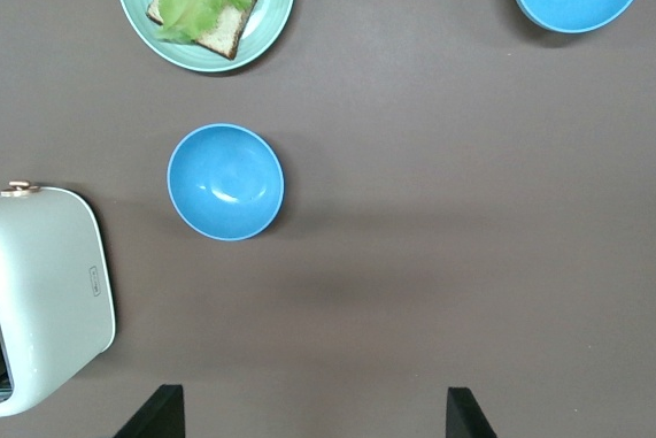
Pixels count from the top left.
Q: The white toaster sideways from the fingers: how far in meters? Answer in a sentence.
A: My estimate is 0.307 metres left.
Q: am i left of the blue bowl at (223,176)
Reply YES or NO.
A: NO
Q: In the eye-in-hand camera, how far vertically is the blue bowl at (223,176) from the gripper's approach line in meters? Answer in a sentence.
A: Nudge it 0.092 metres up.
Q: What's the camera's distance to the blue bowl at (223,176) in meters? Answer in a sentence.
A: I'd say 0.556 metres.
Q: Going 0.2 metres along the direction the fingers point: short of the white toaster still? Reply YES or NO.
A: YES
